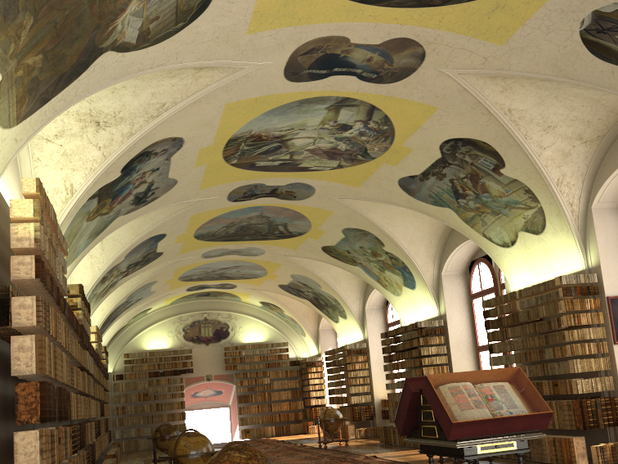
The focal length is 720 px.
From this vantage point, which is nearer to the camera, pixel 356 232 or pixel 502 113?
pixel 502 113

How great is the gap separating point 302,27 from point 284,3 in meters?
0.90

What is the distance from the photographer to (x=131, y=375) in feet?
118

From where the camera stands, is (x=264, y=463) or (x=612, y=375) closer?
(x=264, y=463)

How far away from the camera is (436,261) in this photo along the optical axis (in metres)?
22.7

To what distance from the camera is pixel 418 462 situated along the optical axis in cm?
1759

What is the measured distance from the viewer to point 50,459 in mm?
8705

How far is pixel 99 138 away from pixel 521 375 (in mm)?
7916

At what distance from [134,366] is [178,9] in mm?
29477

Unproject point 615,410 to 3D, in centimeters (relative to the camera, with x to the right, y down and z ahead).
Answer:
(616, 358, 1427)

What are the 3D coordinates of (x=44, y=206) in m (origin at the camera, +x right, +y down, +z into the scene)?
(-3.44, -0.32, 9.55)

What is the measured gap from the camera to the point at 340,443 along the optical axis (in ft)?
85.8

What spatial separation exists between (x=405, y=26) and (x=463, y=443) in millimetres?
6762

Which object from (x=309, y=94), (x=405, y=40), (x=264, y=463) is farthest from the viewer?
(x=309, y=94)

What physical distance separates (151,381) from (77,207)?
974 inches

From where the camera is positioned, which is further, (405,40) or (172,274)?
(172,274)

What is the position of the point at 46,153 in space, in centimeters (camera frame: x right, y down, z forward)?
(-438, -130, 1230)

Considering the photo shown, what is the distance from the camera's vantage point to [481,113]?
14.2 m

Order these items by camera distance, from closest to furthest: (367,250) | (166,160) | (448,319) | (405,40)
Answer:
(405,40), (166,160), (448,319), (367,250)

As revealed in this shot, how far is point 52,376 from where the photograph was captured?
372 inches

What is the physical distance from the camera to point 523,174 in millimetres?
15400

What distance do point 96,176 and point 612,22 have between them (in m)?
8.67

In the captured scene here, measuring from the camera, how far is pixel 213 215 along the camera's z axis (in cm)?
2158
